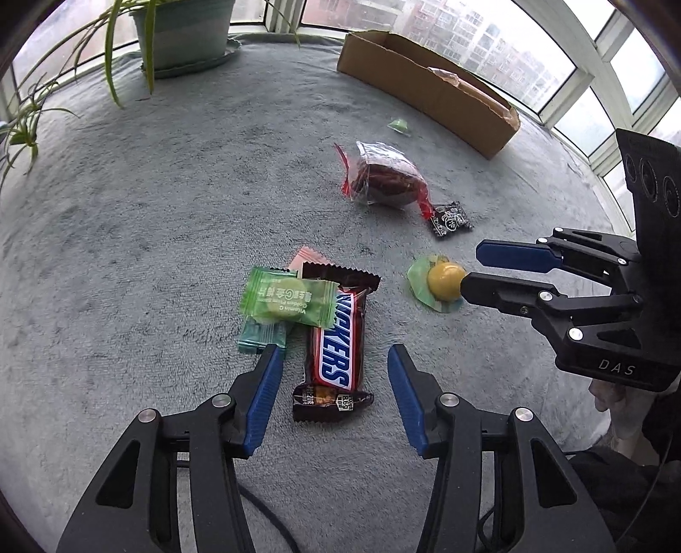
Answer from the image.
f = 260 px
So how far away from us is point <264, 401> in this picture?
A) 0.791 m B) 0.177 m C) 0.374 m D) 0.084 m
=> D) 0.084 m
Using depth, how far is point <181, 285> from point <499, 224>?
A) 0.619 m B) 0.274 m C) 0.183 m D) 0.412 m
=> B) 0.274 m
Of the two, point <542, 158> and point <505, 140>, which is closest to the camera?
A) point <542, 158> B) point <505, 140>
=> B) point <505, 140>
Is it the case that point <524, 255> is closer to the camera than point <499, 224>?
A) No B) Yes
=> B) Yes
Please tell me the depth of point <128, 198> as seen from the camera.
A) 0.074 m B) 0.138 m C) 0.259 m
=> B) 0.138 m
